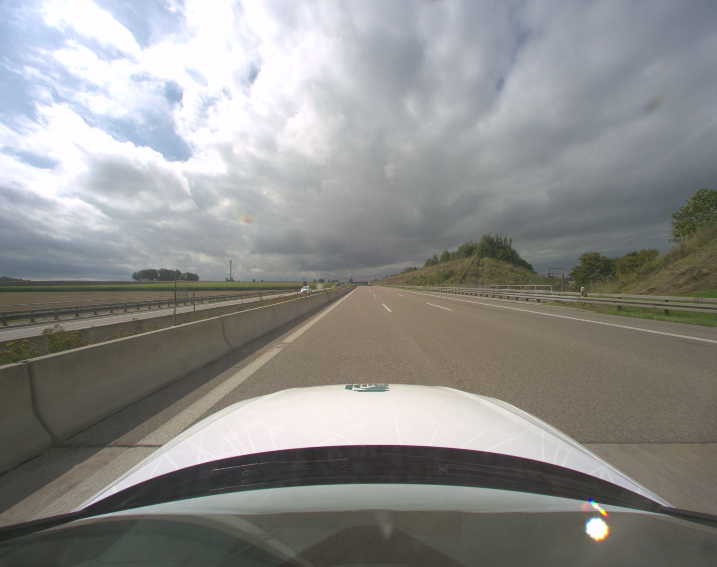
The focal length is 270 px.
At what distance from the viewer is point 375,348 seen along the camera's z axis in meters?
6.44

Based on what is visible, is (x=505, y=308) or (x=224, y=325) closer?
(x=224, y=325)

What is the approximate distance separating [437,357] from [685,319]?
36.7 ft

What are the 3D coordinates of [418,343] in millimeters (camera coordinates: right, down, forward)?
(1435, 1577, 6931)

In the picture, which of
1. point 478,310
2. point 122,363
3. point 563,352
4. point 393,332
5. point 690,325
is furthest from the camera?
point 478,310

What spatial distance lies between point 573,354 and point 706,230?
71.2 feet

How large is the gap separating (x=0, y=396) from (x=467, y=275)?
191 ft

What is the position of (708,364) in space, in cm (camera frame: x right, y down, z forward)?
(628, 149, 489)

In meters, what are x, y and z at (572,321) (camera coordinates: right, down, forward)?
(8.11, 1.53, 10.43)

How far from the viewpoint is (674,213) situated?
2612 cm

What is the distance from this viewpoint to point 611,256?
177 ft

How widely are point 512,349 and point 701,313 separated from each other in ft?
41.3

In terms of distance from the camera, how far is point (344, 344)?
6735mm

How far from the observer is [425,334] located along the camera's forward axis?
26.6ft

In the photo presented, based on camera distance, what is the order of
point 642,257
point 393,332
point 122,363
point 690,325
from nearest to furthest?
point 122,363
point 393,332
point 690,325
point 642,257

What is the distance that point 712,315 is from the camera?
1119 centimetres

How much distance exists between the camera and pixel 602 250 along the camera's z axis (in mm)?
54720

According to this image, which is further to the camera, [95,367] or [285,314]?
[285,314]

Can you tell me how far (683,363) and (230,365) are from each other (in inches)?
332

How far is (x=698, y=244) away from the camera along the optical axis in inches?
678

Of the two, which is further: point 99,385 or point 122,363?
point 122,363

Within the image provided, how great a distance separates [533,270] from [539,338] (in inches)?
2756

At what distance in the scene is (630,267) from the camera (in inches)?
834
